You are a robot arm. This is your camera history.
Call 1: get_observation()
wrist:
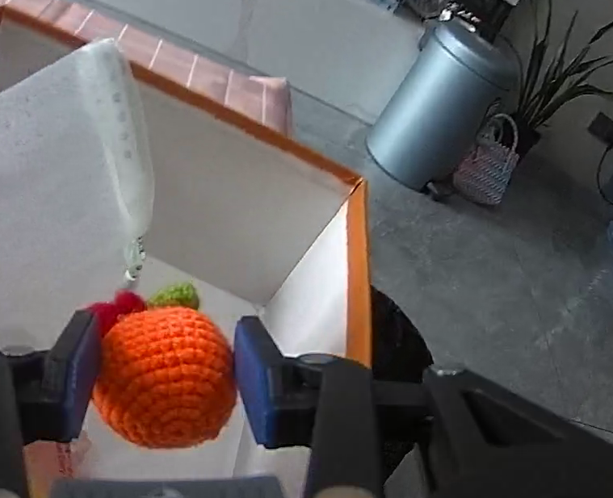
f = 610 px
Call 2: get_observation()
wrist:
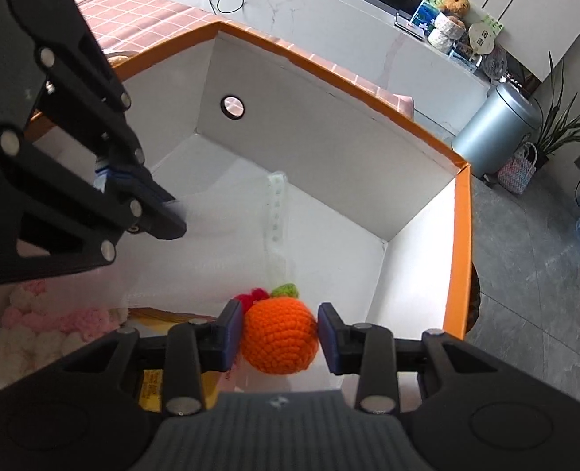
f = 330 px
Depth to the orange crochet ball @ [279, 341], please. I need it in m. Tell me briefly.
About 0.13 m.
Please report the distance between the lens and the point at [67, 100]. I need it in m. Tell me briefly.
Approximately 0.11 m.
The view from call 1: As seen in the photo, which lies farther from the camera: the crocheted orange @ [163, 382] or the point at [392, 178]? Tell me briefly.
Looks like the point at [392, 178].
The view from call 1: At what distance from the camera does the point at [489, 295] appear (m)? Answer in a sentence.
The camera is 1.39 m from the point at [489, 295].
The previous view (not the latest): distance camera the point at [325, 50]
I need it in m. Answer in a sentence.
I'd estimate 1.52 m.
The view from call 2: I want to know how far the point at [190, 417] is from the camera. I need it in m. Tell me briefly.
Estimated at 0.06 m.
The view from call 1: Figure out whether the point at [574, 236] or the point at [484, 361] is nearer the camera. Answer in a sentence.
The point at [484, 361] is closest.
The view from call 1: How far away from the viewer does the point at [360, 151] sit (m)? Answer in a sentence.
The depth is 1.56 m.
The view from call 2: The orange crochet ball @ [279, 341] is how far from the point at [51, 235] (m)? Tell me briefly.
roughly 0.10 m
